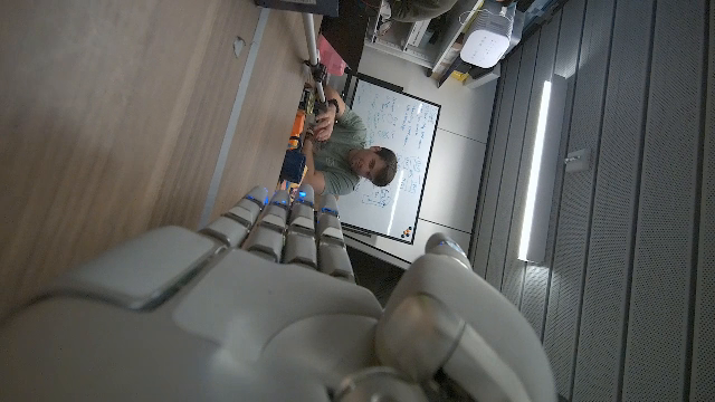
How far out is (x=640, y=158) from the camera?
127.8cm

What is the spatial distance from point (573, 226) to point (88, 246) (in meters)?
2.072

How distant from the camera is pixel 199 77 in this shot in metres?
0.184

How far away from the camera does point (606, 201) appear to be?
139.0cm

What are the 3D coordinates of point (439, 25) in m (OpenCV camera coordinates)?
(0.824, -1.595, 2.347)

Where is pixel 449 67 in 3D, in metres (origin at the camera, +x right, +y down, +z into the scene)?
(0.950, -1.264, 2.425)

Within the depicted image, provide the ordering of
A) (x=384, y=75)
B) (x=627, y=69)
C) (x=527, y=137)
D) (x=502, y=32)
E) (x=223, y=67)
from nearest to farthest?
1. (x=223, y=67)
2. (x=627, y=69)
3. (x=502, y=32)
4. (x=527, y=137)
5. (x=384, y=75)

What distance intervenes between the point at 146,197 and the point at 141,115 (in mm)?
48

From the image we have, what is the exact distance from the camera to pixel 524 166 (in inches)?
81.14

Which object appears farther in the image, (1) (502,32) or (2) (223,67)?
(1) (502,32)

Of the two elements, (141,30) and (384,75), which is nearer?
(141,30)

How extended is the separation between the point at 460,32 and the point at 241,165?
241.1 centimetres

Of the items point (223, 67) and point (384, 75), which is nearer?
point (223, 67)

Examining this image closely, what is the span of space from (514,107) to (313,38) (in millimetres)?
2658

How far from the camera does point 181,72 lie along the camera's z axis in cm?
16.4

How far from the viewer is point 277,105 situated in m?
0.383

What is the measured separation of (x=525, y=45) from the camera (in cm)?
243.4

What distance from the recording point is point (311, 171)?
1282 millimetres

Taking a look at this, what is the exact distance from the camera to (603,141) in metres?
1.483

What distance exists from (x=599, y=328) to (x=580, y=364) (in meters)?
0.207

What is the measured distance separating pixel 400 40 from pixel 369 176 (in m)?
1.714

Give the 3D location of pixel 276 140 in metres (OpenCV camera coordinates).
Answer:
(-0.130, -0.106, 0.424)

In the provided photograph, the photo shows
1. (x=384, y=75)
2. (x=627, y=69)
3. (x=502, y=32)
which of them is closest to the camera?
(x=627, y=69)
